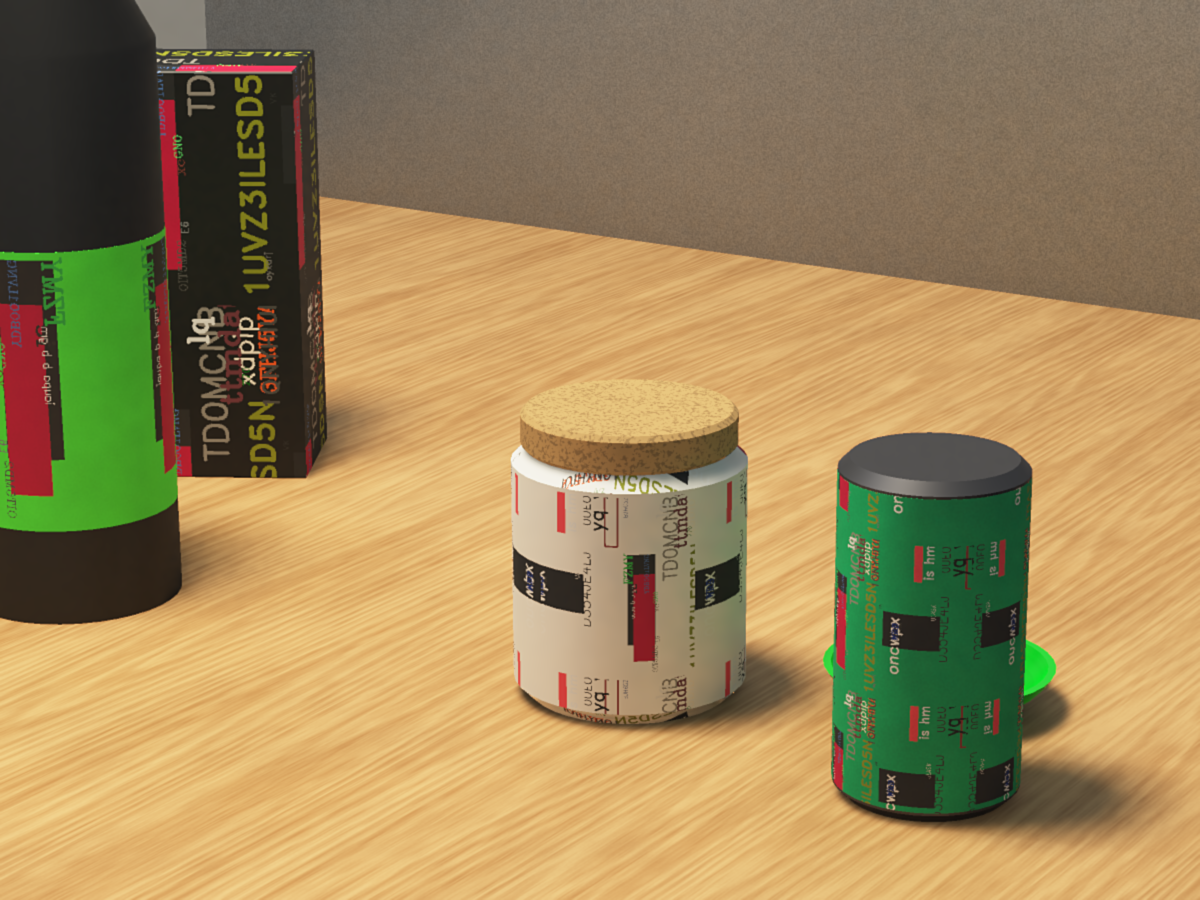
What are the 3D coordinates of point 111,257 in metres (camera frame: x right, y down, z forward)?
(-0.193, -0.076, 1.158)

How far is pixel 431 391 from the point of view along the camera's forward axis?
1528 millimetres

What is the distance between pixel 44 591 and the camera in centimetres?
118.8

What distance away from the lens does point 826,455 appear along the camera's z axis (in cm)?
141.5

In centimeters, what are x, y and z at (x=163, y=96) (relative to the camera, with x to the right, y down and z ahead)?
(-19.9, -16.1, 133.3)

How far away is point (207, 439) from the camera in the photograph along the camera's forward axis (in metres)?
1.379

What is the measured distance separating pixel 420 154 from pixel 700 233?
221 millimetres

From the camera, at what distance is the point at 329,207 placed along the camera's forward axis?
6.468ft

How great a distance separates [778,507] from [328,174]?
0.743 m

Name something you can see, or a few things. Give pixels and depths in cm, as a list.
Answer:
- can (930, 625): 97.6 cm
- jar (629, 550): 106.1 cm

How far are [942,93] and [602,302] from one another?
235 mm

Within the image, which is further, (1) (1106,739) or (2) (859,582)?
(1) (1106,739)

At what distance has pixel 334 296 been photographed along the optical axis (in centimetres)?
173.0

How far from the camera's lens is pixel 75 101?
3.721ft

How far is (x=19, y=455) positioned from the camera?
1.173 metres

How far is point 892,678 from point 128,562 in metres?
0.360

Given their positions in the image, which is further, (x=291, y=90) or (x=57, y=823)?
(x=291, y=90)
